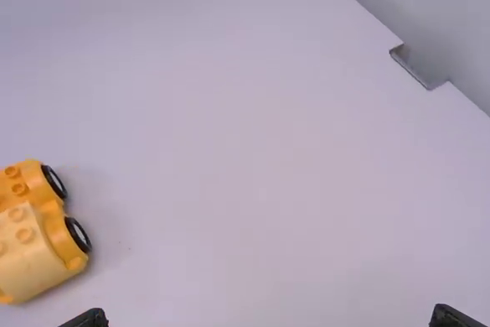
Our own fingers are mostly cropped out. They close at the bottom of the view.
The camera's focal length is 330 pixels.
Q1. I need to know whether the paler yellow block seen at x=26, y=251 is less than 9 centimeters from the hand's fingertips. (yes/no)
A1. no

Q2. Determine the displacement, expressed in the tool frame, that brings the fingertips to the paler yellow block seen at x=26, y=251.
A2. left by 14.3 centimeters, down by 3.5 centimeters, forward by 9.0 centimeters

